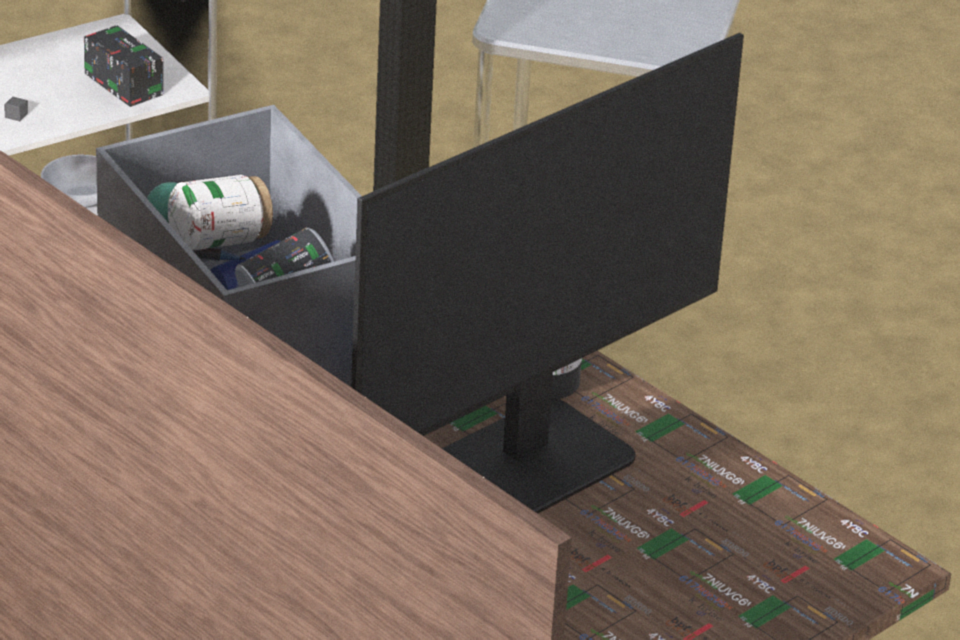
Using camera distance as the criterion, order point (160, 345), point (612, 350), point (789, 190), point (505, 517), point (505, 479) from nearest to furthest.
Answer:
point (505, 517), point (160, 345), point (505, 479), point (612, 350), point (789, 190)

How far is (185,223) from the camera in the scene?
14.610 ft

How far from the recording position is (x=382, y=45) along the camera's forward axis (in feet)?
19.64

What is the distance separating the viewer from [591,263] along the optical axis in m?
4.29

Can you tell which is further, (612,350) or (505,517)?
(612,350)

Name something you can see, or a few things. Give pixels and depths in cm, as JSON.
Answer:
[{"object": "jar", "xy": [220, 211], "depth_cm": 444.1}]

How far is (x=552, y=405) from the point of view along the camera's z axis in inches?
176.67

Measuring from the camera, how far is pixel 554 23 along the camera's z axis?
627.2 cm

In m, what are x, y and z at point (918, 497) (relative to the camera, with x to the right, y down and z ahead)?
(0.746, 0.302, 5.919)

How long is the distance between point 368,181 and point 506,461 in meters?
2.34

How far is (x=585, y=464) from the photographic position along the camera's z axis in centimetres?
438.6

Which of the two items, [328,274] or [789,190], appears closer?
[328,274]

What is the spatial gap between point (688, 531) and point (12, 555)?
2.897 ft

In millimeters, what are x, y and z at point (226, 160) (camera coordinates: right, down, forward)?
(-340, -214, 4664)

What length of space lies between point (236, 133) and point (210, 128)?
4.2 cm

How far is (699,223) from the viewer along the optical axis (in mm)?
4406

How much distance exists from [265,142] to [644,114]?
26.39 inches

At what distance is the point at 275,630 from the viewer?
4076 millimetres
